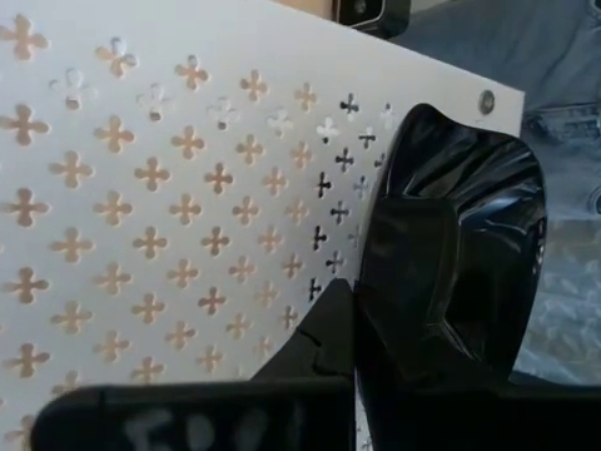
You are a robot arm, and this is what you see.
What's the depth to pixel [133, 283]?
96 mm
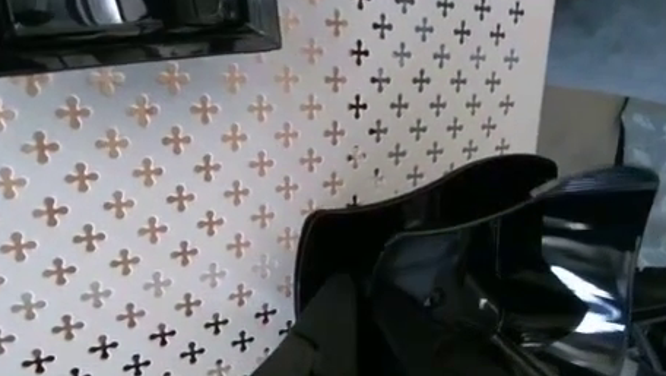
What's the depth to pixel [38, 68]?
90 mm
